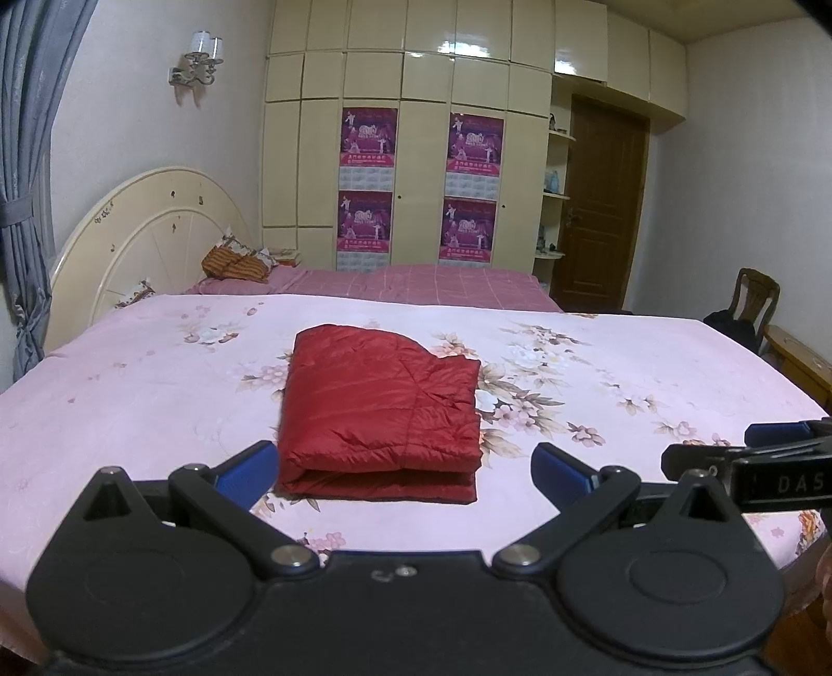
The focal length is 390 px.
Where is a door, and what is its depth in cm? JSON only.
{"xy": [603, 203], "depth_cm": 270.4}
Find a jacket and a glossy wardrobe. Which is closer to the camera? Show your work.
Jacket: pixel (380, 411), depth: about 38.0 cm
Glossy wardrobe: pixel (405, 78), depth: about 200.6 cm
Compare the depths: 38.0 < 200.6
Closer: jacket
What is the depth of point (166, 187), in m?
1.236
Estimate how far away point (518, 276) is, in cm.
210.8
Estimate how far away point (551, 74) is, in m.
1.955
